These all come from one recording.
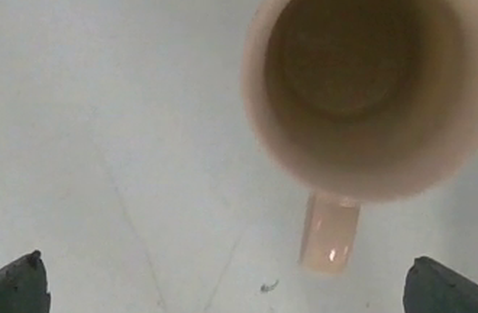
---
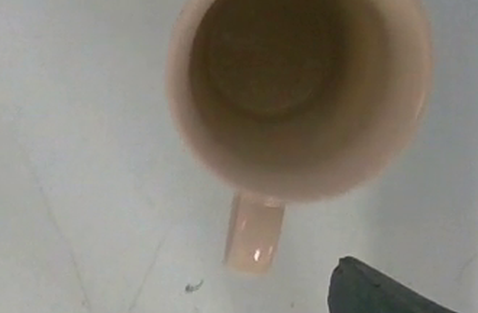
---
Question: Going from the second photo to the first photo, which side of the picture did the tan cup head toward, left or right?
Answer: right

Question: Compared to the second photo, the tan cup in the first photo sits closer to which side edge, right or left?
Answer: right

